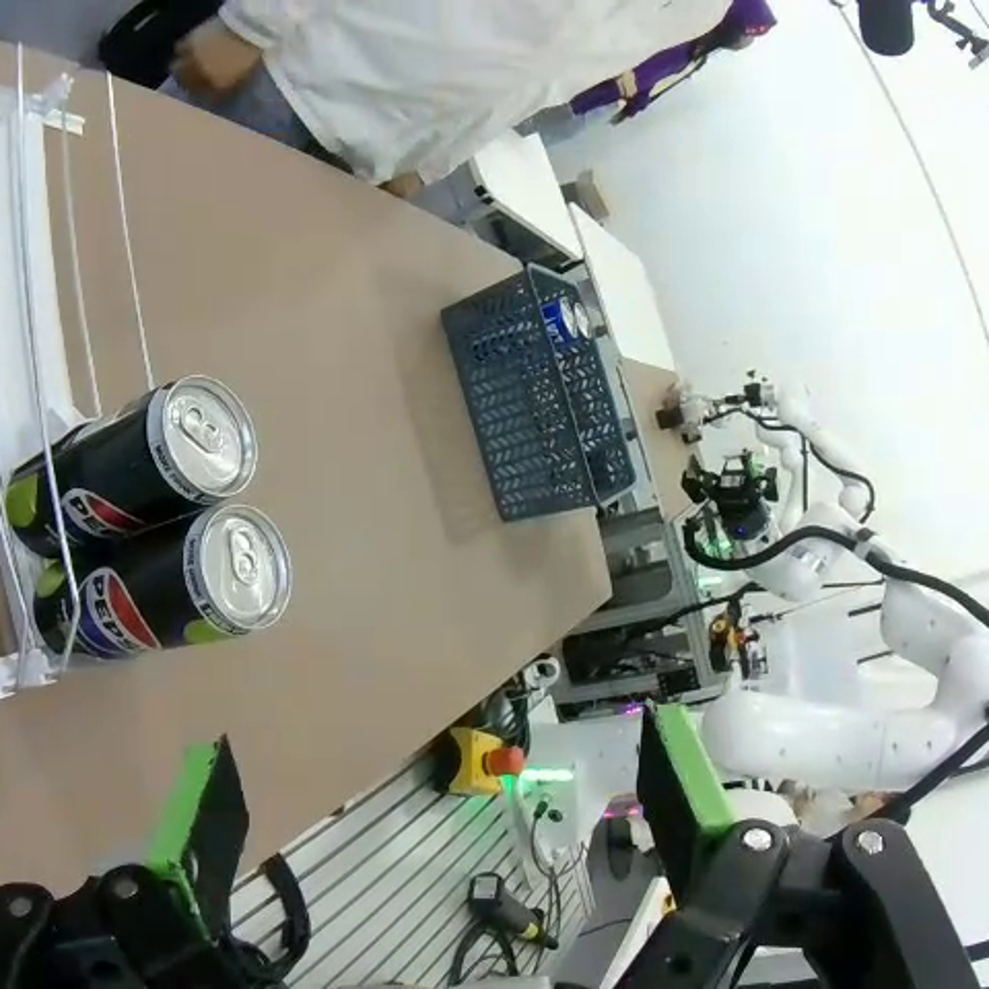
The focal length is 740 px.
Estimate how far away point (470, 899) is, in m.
0.898
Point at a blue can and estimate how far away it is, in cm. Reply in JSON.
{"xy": [561, 324], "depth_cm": 86.3}
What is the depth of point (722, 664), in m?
2.863
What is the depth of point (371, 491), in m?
0.679
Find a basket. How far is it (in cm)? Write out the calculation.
Pixel: (553, 441)
Edge pixels: (504, 280), (572, 509)
Span in pixels = √((572 - 504)² + (509 - 280)²) = 239 px
True span ≈ 28.5 cm
Depth = focal length · true span / span in pixels = 740 · 28.5 / 239 = 88.2 cm
